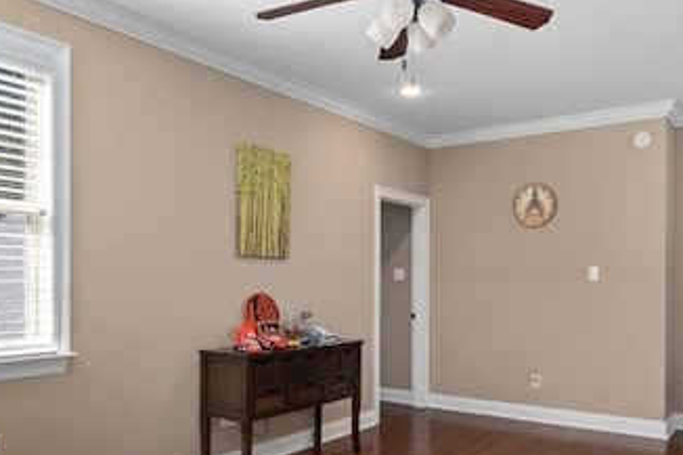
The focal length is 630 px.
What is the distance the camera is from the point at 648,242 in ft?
16.4

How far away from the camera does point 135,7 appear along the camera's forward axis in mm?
3441

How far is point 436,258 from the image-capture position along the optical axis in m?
6.15

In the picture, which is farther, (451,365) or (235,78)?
(451,365)

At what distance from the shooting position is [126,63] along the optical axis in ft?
11.6

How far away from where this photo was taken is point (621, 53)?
3989 millimetres

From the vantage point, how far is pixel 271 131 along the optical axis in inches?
174

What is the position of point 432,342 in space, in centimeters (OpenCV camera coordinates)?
(90, 115, 609)

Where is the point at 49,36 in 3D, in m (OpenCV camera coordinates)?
(-1.41, -0.91, 3.20)

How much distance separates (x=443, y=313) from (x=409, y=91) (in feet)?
10.3

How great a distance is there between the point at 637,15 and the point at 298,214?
2.45 m

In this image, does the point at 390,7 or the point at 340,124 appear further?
the point at 340,124

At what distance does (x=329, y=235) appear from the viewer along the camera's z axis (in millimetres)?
4887

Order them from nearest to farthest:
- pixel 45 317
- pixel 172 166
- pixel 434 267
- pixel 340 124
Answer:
pixel 45 317 → pixel 172 166 → pixel 340 124 → pixel 434 267

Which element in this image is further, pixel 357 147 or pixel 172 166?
pixel 357 147

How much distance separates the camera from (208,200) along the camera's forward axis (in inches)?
154

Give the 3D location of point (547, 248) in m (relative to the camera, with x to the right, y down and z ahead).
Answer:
(1.83, 0.20, 5.52)

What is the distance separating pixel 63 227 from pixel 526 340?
4.00 metres

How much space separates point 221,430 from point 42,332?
1.30 meters

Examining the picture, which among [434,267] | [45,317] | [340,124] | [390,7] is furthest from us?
[434,267]

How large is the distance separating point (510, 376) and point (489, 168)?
75.8 inches

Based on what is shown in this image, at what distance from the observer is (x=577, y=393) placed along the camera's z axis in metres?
5.22

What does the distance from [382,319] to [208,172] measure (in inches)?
125
